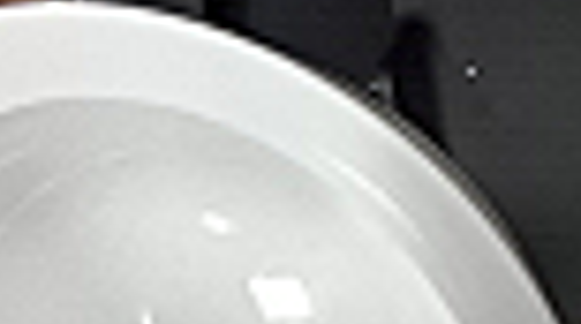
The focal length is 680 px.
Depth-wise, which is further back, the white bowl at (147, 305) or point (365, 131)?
white bowl at (147, 305)
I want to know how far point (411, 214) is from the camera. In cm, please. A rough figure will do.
14
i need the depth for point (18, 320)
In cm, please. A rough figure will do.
18
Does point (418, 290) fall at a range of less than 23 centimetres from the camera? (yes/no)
yes
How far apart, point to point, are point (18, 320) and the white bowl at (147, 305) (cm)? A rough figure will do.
3
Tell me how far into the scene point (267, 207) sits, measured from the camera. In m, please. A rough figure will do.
0.16
